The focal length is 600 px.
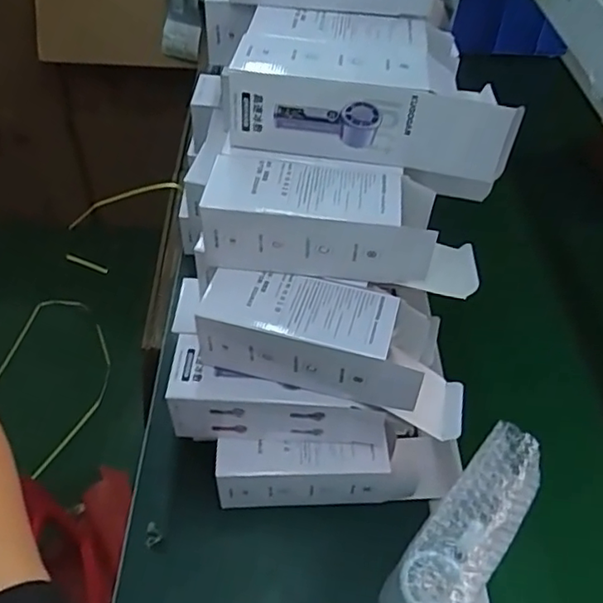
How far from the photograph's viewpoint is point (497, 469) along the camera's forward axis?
1.792ft

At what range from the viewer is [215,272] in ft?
1.742

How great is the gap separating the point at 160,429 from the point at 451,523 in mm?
304

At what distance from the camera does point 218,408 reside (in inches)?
20.95

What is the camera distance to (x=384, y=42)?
1.660ft

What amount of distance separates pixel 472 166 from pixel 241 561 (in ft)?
1.378

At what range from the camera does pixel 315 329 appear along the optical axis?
48.3cm

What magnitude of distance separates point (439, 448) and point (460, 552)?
0.146 meters

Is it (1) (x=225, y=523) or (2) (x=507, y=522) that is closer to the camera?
(2) (x=507, y=522)

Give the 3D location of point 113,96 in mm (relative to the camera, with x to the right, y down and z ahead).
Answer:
(-487, -532, 1549)

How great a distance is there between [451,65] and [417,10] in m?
0.072

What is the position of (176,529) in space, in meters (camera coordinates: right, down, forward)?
(-0.122, 0.223, 0.593)

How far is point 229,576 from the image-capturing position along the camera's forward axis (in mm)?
573

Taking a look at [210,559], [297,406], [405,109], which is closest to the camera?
[405,109]

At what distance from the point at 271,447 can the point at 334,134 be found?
0.956ft

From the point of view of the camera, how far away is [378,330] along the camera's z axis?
0.487 metres

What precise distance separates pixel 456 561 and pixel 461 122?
0.360m

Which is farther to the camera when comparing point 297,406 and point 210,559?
point 210,559

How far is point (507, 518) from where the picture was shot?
1.748 feet

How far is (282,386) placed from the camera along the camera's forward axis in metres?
0.532

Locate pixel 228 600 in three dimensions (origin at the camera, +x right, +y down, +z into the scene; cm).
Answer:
(-6.8, 27.7, 56.3)

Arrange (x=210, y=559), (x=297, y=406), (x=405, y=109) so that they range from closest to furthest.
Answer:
(x=405, y=109), (x=297, y=406), (x=210, y=559)
